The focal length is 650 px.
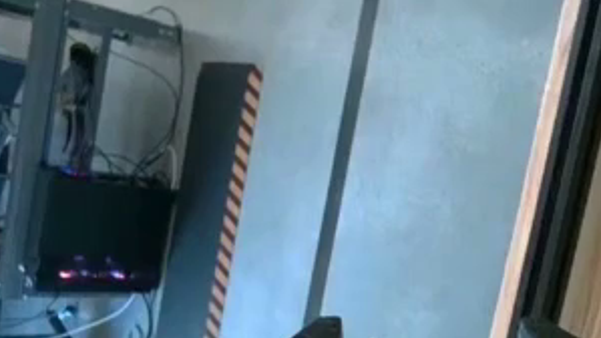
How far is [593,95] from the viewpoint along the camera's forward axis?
350mm

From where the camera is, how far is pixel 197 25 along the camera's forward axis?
2.906 metres

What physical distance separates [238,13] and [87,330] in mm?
1951

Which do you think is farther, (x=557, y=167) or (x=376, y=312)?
(x=376, y=312)

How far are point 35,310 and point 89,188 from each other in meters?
1.196

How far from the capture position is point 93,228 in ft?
9.087

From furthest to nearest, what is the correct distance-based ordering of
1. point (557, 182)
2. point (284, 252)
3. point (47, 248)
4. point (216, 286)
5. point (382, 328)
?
point (47, 248)
point (216, 286)
point (284, 252)
point (382, 328)
point (557, 182)

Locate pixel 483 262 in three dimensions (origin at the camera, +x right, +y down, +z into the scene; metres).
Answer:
(0.424, 0.216, 1.458)

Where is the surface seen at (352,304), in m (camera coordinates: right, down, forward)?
(0.152, 0.388, 1.831)

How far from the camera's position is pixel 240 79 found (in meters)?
2.531

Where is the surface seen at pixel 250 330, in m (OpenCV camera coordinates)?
(-0.171, 0.566, 2.264)

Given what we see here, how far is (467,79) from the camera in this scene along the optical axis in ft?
5.192

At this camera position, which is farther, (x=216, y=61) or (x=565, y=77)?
(x=216, y=61)

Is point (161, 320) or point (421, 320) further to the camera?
point (161, 320)

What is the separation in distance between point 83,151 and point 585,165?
108.77 inches

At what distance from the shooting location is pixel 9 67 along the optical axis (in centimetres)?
392.8

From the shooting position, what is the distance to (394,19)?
184.4cm

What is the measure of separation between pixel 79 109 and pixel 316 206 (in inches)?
57.86

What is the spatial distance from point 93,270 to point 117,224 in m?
0.213

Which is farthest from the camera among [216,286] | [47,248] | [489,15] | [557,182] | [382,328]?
[47,248]

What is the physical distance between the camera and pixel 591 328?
1.116 feet

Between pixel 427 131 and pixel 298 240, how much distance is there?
625 mm

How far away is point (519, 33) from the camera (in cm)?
146.9
